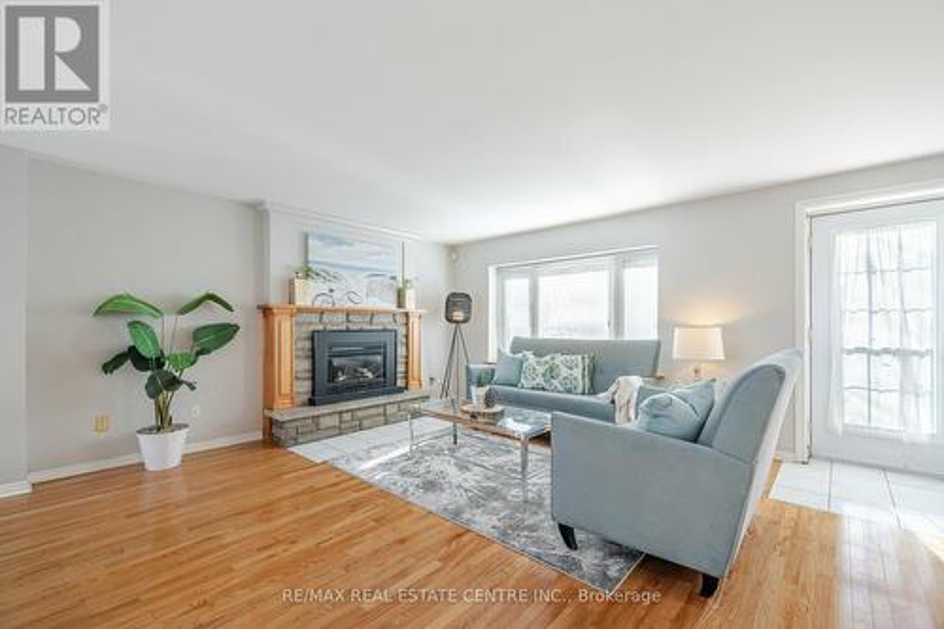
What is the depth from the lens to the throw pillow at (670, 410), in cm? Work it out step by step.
Edges: (637, 407), (713, 406)
True size across the line of sight ~ 34.3 cm
Apparent size = sqrt((713 - 637)**2 + (407 - 406)**2) = 76 px
Focal length ~ 400 px
Depth = focal length * true size / apparent size = 400 * 34.3 / 76 = 180.5 cm
